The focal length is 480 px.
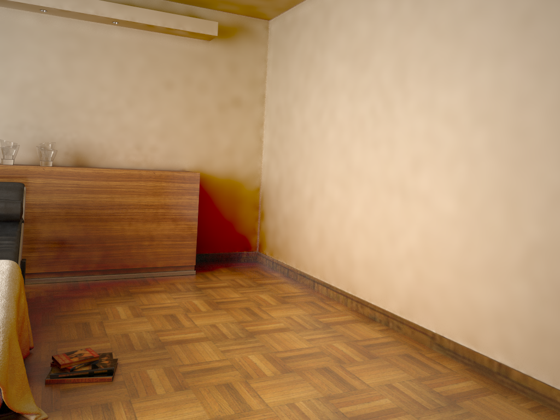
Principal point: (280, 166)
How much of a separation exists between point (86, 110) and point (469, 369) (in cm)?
353

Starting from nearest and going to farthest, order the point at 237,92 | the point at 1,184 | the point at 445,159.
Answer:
the point at 445,159, the point at 1,184, the point at 237,92

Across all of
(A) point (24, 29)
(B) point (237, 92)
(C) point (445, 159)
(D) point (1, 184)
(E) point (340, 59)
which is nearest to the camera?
(C) point (445, 159)

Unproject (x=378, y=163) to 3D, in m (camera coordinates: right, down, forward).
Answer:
(0.67, -0.02, 3.27)

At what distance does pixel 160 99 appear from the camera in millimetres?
4499

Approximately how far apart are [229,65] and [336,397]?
343cm

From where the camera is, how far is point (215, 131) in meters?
4.75

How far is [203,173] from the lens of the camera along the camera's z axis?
4698 mm

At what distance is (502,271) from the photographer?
2366mm

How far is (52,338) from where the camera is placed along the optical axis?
2.62 meters

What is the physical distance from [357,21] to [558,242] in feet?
6.93

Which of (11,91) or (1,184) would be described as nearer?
(1,184)

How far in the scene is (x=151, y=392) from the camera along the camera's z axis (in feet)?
6.82

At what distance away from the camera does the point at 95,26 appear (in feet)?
13.9

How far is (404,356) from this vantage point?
2.62 meters

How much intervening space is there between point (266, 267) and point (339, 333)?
1.81 metres

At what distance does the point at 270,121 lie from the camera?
4845 mm

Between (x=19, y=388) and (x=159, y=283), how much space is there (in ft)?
6.87

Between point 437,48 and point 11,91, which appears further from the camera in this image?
point 11,91

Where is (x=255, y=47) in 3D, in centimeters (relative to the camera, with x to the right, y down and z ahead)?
(-25, -121, 491)

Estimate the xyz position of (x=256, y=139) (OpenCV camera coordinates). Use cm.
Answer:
(-24, -28, 494)

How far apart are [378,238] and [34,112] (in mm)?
2978

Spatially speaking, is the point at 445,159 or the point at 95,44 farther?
the point at 95,44
